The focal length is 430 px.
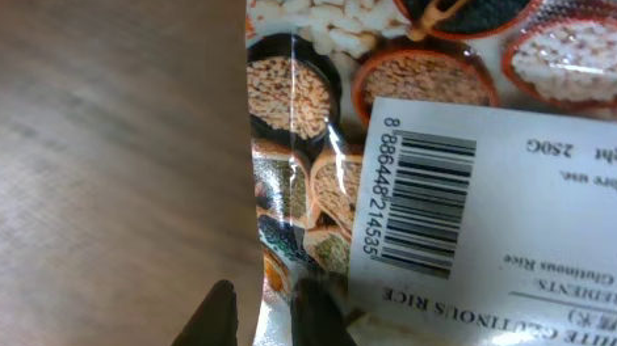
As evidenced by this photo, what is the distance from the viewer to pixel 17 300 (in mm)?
117

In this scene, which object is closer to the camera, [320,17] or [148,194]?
[320,17]

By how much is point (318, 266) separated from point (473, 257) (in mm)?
29

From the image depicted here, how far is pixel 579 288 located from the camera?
0.261ft

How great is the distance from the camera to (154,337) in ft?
0.372

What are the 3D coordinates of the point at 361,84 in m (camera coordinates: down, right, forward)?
(-0.016, 0.009, 0.075)

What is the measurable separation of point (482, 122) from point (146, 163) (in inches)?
2.86

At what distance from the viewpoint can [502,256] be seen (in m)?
0.080

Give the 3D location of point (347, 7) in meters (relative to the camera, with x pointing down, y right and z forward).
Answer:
(-0.028, 0.006, 0.071)

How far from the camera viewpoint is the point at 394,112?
7.6 centimetres

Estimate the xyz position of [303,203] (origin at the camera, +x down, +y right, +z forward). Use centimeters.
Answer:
(0.6, -0.1, 8.5)

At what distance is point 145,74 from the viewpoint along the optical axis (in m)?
0.093

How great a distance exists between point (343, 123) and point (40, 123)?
0.253 ft

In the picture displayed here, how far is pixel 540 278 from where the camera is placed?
0.080 meters

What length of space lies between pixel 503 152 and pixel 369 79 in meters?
0.026

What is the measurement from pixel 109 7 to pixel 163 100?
2.4cm

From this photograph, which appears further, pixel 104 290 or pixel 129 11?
pixel 104 290

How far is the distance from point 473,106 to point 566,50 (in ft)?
0.052

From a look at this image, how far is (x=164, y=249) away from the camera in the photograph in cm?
10.5

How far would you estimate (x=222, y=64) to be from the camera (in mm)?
90
